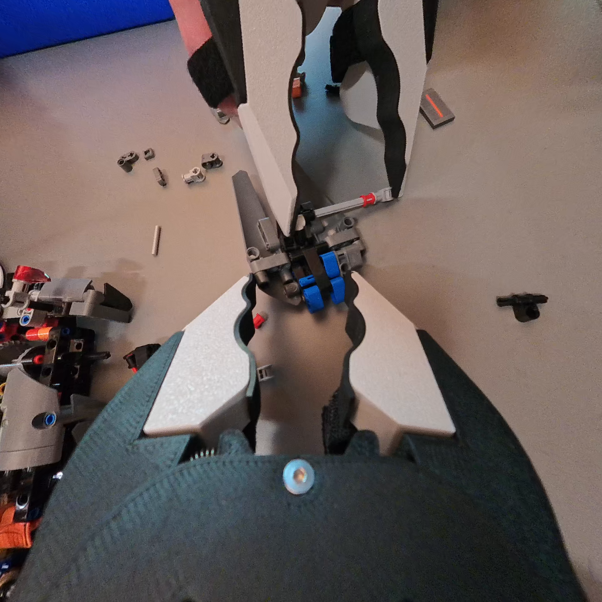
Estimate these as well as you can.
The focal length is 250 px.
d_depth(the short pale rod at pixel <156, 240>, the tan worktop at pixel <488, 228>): 30 mm
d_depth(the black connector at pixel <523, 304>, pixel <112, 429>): 79 mm
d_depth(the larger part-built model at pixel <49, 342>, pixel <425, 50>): 29 mm
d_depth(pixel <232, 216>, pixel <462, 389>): 119 mm
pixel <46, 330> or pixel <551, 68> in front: Pixel <46, 330>
